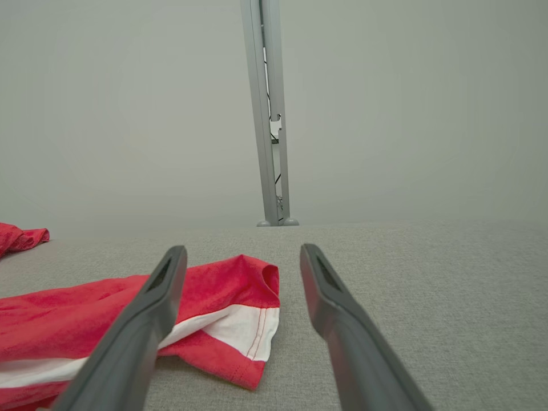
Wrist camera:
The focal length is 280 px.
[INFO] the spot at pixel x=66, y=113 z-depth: 659mm.
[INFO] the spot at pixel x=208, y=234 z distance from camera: 440mm.
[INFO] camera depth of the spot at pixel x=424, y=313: 257mm.
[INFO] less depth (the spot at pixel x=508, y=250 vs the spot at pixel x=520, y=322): The spot at pixel x=520, y=322.
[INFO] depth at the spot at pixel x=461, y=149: 671mm.
